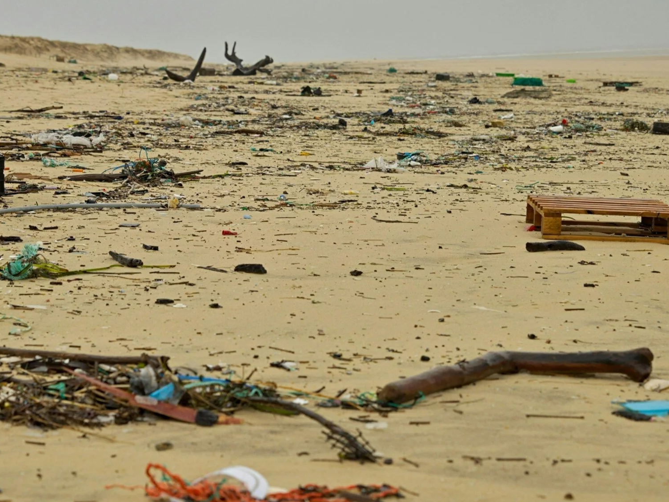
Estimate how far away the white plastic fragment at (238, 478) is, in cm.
281.1
